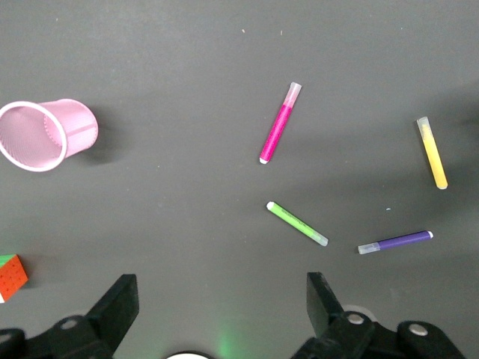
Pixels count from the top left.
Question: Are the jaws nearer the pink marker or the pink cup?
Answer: pink marker

